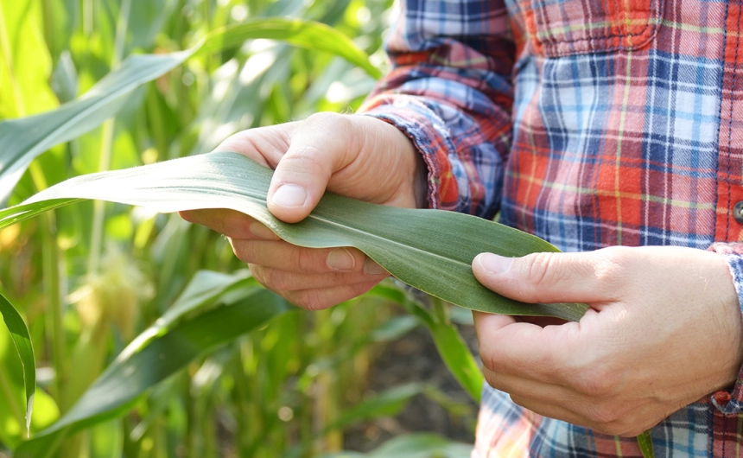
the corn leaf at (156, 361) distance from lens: 762 millimetres
